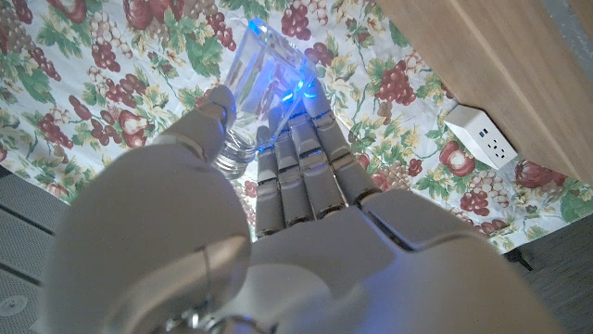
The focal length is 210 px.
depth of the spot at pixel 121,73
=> 46.6 centimetres
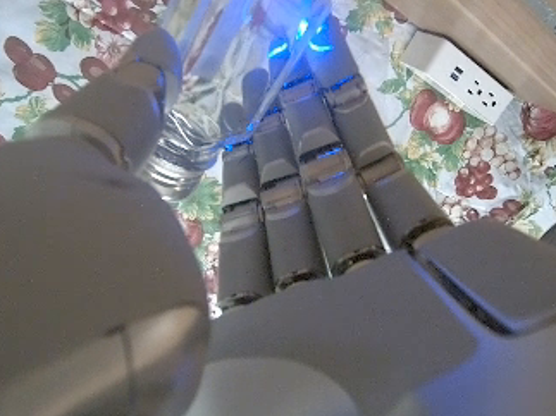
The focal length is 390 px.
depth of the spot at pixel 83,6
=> 41.2 centimetres
